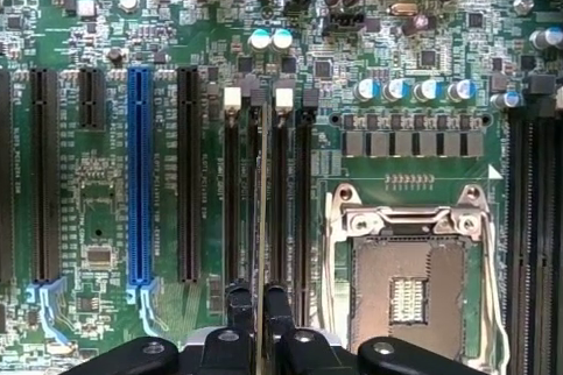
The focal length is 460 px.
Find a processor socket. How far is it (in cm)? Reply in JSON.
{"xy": [406, 294], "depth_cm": 20.0}
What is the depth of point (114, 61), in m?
0.196
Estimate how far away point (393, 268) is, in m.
0.199
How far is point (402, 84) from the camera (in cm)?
19.1
